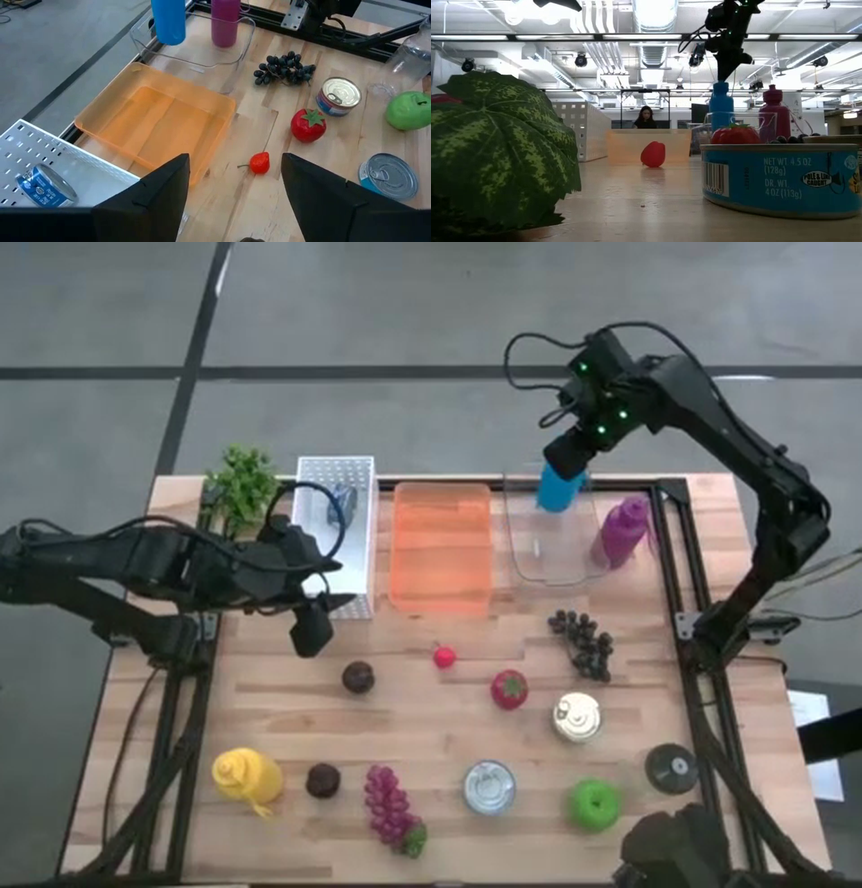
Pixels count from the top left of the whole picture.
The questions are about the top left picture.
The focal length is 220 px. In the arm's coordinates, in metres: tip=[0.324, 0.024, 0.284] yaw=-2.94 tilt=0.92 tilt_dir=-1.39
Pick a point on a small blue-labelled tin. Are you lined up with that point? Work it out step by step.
Small blue-labelled tin: pixel (42, 186)
Where the gripper would land if lowered straight down: (220, 231)
Error right in the image ≈ -0.260 m
Error up in the image ≈ 0.048 m
Image right, in the arm's axes = (cos(yaw), sin(yaw)) = (cos(-2.94), sin(-2.94)) = (-0.980, -0.200)
Image up, in the arm's axes = (-sin(yaw), cos(yaw)) = (0.200, -0.980)
Move = error right * image right + error up * image up = -0.260 * (-0.980, -0.200) + 0.048 * (0.200, -0.980) = (0.264, 0.005) m
Goal = tip + move = (0.324, 0.024) + (0.264, 0.005) = (0.588, 0.029) m
Distance to move = sqrt(0.264^2 + 0.005^2) = 0.264 m
Lined up (within 0.02 m)? 0.264 >= 0.02, so no
